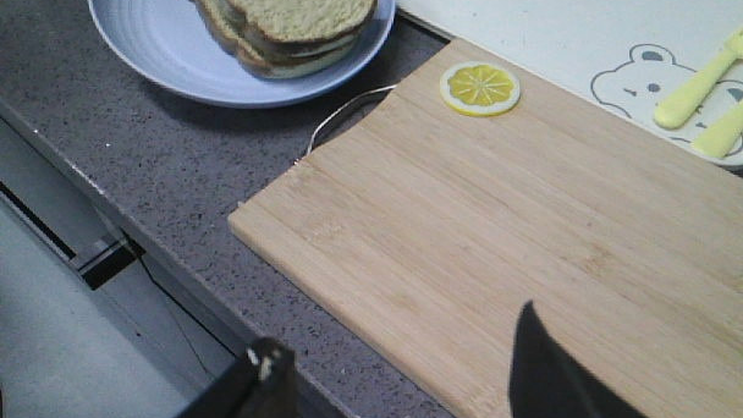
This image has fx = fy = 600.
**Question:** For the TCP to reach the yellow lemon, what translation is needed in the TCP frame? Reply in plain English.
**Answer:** 59 millimetres right, 2 millimetres up and 341 millimetres forward from the fingertips.

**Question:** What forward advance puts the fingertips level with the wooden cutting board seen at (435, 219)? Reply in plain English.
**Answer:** I'd say 244 millimetres.

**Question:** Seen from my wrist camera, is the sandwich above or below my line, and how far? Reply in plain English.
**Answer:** Move 61 millimetres up.

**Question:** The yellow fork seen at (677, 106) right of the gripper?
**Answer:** Yes

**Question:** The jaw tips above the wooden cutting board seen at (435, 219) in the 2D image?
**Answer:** No.

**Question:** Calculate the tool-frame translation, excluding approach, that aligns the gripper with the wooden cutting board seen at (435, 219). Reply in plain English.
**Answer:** The in-plane displacement from the gripper axis to the wooden cutting board seen at (435, 219) amounts to 25 millimetres right and 62 millimetres down.

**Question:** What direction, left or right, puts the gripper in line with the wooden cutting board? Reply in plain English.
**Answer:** My answer: right.

